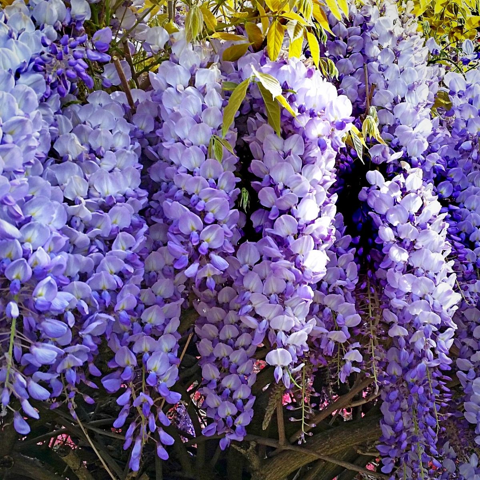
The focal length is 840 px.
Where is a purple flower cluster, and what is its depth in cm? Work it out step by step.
Position in the image: (295, 225)
Edge pixels: (288, 385), (293, 61)
Size in the image = √((293 − 288)² + (385 − 61)²) = 324 px
Real size ≈ 25.4 cm
Depth = focal length × real size / size in the image = 840 × 25.4 / 324 = 65.9 cm
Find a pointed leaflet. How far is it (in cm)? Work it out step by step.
Position in the image: (234, 105)
Edge pixels: (221, 135), (247, 78)
Size in the image = √((247 − 221)² + (135 − 78)²) = 63 px
Real size ≈ 4.7 cm
Depth = focal length × real size / size in the image = 840 × 4.7 / 63 = 62.7 cm
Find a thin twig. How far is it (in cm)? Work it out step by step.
Position in the image: (335, 405)
Edge pixels: (290, 441), (370, 377)
Size in the image = √((370 − 290)² + (441 − 377)²) = 102 px
Real size ≈ 10.5 cm
Depth = focal length × real size / size in the image = 840 × 10.5 / 102 = 86.5 cm
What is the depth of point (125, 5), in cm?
72.4
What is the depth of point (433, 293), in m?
0.693
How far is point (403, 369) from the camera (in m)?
0.732
